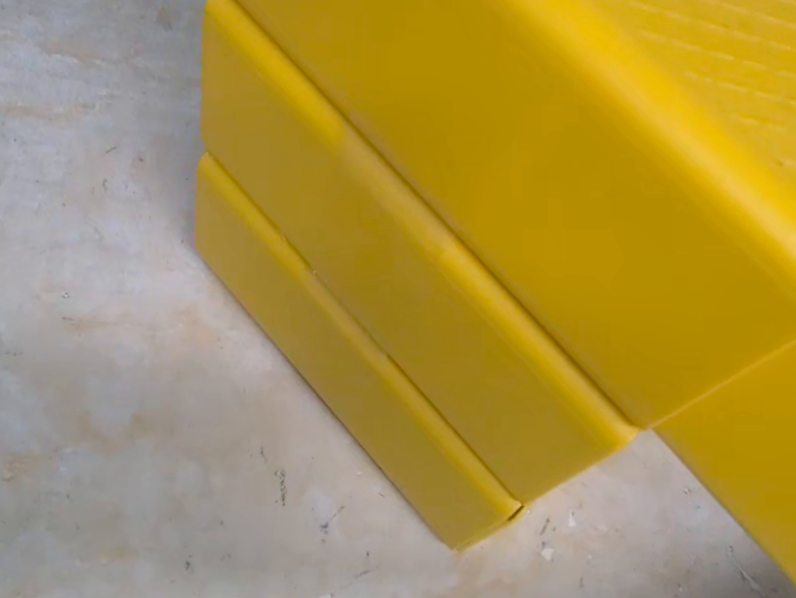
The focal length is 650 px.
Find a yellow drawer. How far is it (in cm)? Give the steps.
Location: (493, 373)
Endpoints: (204, 65), (580, 469)
Span in pixels = √((580 - 204)² + (469 - 65)²) = 552 px
Actual span ≈ 19.0 cm
Distance from the camera = focal length × actual span / span in pixels = 650 × 19.0 / 552 = 22.4 cm
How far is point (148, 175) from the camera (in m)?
0.370
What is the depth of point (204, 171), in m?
0.284
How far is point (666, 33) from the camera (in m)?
0.154
